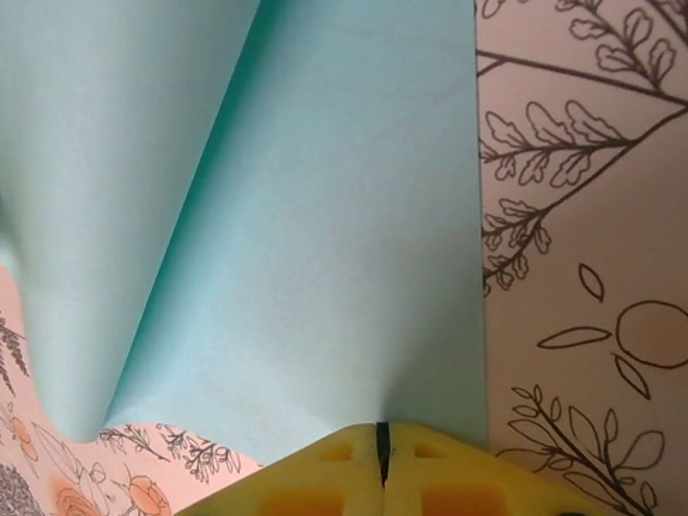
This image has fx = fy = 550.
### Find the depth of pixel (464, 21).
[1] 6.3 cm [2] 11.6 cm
[1] 6.3 cm

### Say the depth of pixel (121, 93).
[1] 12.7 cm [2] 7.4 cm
[2] 7.4 cm

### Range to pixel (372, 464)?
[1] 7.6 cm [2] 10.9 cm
[1] 7.6 cm

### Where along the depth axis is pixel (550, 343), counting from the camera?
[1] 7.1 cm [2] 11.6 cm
[1] 7.1 cm

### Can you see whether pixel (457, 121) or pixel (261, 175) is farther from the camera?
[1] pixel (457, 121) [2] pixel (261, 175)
[2] pixel (261, 175)

